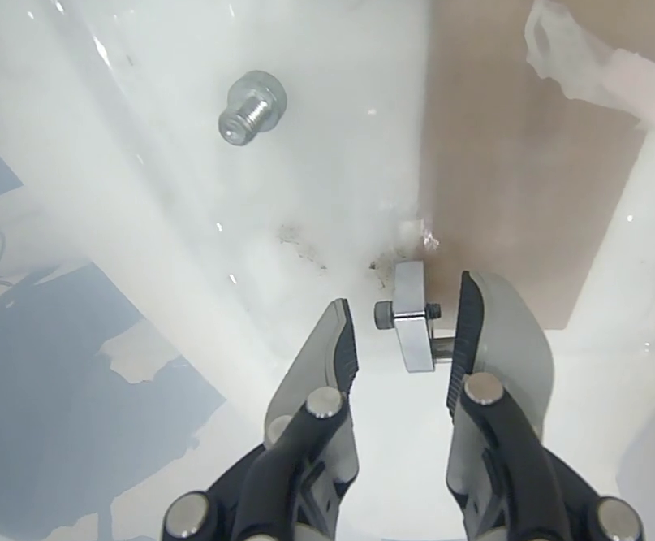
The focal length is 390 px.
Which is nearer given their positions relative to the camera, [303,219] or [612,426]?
[303,219]

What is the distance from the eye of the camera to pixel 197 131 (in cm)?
11.4

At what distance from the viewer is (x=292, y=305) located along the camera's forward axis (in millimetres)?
156

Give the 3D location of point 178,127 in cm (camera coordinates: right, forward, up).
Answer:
(-3.9, 11.5, 3.9)

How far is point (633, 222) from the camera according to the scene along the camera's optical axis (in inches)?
4.32

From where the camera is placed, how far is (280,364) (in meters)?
0.183

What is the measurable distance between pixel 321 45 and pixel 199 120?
3.9cm

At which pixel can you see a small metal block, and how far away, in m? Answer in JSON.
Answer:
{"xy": [414, 341], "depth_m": 0.118}

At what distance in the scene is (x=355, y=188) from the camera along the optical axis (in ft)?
0.389

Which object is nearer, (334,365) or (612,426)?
(334,365)

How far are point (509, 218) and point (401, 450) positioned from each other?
17.4 cm

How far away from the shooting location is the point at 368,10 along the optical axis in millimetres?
89

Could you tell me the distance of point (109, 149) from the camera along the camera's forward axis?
12.1 centimetres

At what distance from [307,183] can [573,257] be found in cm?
9.1

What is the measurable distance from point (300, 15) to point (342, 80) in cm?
1.6

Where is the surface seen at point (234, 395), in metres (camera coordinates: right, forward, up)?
(-0.045, 0.204, -0.063)

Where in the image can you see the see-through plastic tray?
(109, 160)

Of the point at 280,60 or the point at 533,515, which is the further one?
the point at 280,60

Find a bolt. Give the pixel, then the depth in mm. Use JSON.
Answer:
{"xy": [245, 110], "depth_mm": 94}

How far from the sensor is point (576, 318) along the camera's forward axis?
14.0cm
